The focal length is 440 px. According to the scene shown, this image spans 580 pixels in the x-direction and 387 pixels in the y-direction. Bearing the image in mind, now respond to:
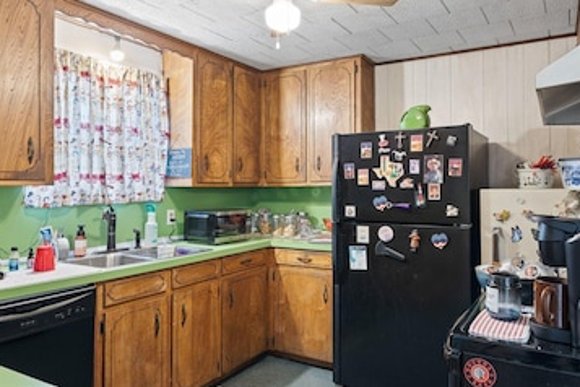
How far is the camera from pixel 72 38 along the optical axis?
2711 millimetres

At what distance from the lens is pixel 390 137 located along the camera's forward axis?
2.64m

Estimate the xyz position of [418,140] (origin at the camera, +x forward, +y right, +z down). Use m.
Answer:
(2.55, 0.75, -0.31)

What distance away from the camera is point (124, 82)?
302 cm

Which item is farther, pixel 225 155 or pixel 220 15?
pixel 225 155

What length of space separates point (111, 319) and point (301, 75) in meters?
2.35

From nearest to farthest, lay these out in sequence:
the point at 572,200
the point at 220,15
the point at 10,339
the point at 10,339 < the point at 572,200 < the point at 220,15

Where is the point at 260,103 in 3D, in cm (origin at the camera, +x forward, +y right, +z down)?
(383, -25, -78)

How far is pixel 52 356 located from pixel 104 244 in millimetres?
1062

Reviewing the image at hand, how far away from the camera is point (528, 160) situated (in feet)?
10.1

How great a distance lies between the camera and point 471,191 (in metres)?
2.47

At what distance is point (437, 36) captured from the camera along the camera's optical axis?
9.76 feet

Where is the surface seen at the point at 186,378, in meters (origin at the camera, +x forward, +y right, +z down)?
(2.64, -0.61, 1.08)

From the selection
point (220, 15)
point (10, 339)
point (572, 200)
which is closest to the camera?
point (10, 339)

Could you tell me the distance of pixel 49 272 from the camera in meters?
2.15

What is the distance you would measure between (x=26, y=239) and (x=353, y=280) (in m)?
1.89

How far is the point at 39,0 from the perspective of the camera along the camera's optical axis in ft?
7.46

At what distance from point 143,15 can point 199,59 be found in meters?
0.64

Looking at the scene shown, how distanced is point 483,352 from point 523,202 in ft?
5.16

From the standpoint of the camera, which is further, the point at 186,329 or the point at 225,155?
the point at 225,155

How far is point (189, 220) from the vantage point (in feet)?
10.8

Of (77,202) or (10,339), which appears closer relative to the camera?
(10,339)

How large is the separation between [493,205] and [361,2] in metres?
1.33
